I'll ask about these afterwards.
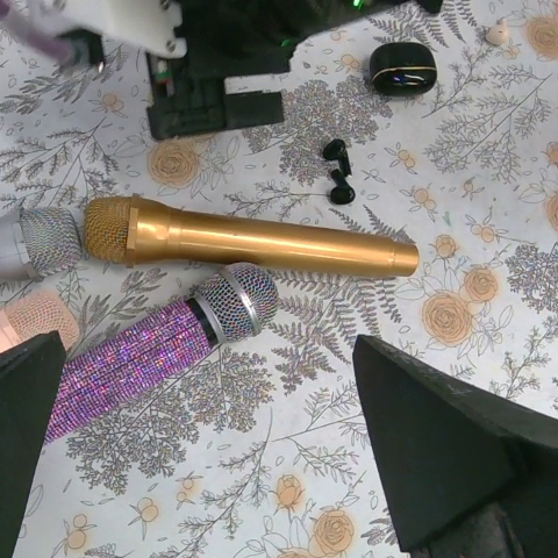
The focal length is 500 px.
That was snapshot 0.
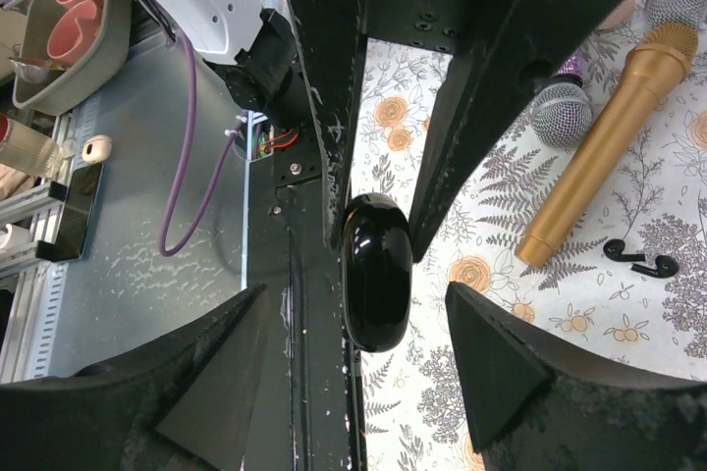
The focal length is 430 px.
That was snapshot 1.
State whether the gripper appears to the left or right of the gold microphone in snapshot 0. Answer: right
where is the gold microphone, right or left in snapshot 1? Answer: right
